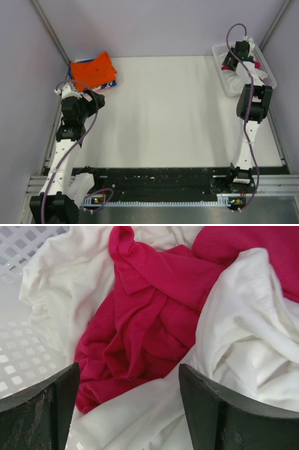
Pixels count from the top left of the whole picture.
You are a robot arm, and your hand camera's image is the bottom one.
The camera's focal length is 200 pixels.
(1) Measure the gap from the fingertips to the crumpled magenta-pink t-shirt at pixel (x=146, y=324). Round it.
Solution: 4 cm.
